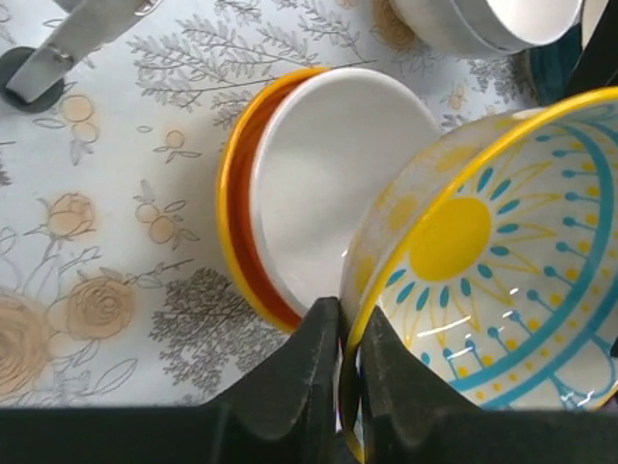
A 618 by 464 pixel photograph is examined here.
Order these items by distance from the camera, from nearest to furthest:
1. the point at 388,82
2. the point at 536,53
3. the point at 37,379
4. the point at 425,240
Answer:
1. the point at 425,240
2. the point at 37,379
3. the point at 388,82
4. the point at 536,53

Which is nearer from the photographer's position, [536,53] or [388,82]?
[388,82]

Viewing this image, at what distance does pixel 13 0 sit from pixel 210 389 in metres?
0.182

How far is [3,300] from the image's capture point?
215 millimetres

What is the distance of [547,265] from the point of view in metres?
0.185

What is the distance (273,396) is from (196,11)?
0.230 m

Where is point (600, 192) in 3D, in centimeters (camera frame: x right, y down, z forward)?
(9.2, -1.3, 16.7)

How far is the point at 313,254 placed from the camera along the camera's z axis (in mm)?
275

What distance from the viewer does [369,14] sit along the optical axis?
340mm

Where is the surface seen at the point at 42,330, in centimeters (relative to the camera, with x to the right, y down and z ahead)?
(-10.4, 3.9, 22.3)

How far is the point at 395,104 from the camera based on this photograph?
10.07 inches

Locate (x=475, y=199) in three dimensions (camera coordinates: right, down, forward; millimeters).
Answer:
(54, -10, 176)

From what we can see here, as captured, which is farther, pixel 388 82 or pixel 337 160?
pixel 337 160

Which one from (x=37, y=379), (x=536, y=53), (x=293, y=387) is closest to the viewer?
(x=293, y=387)

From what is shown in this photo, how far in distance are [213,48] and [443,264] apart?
0.162m

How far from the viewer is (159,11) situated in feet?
0.840

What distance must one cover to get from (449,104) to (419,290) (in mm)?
241

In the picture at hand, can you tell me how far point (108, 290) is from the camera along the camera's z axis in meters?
0.239

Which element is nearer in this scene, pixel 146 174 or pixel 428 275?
pixel 428 275

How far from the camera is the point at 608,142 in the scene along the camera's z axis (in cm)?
15.2

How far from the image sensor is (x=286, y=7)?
301 mm

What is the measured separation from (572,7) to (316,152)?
0.186 metres

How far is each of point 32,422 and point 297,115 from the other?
0.705 feet
